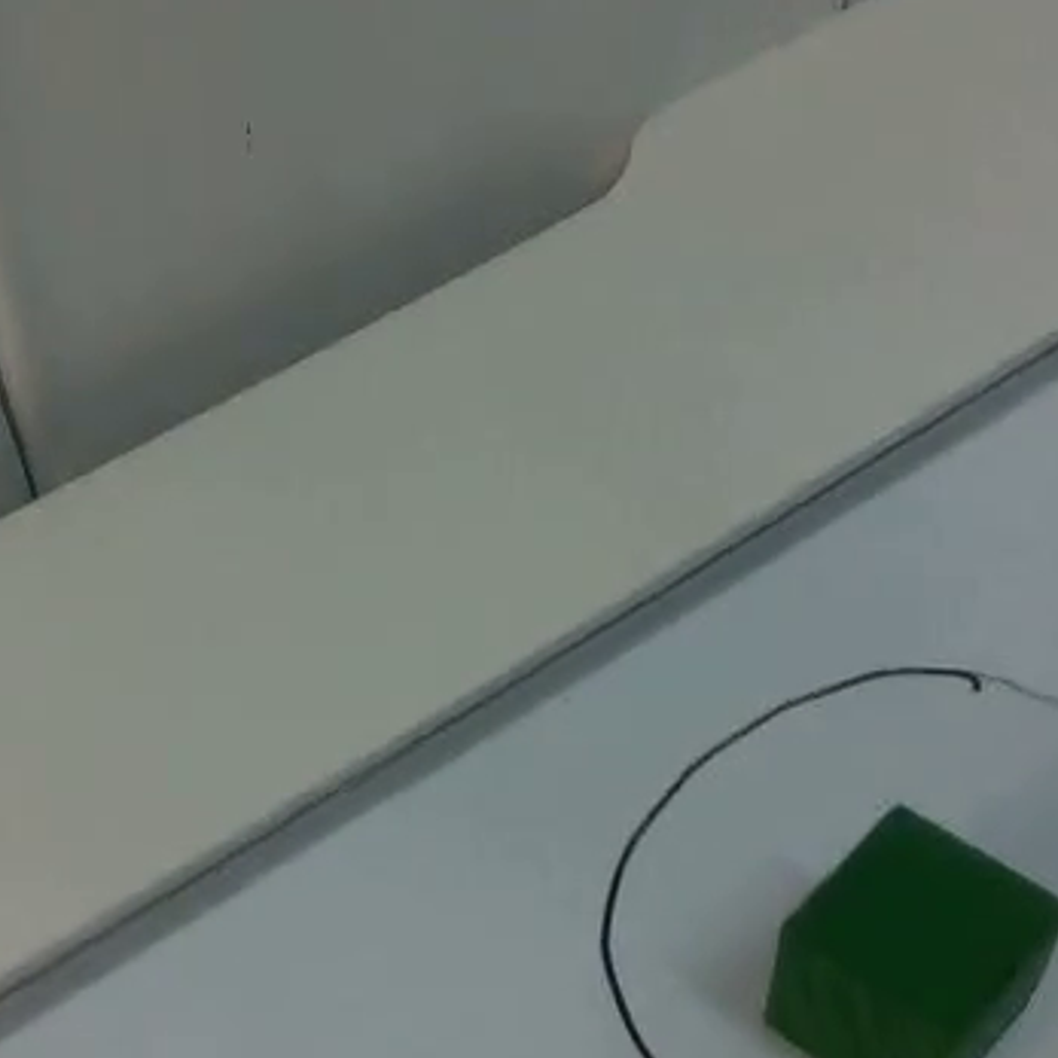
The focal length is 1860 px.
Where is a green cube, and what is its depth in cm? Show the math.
Position in the image: (913, 955)
Endpoints: (812, 894), (1006, 1026)
Span in the image = √((1006 - 812)² + (1026 - 894)²) = 235 px
Actual span ≈ 5.6 cm
Distance from the camera = focal length · actual span / span in the image = 1860 · 5.6 / 235 = 44.3 cm
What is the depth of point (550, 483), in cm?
62.7
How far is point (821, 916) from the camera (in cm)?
45.5
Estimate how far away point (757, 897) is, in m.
0.518
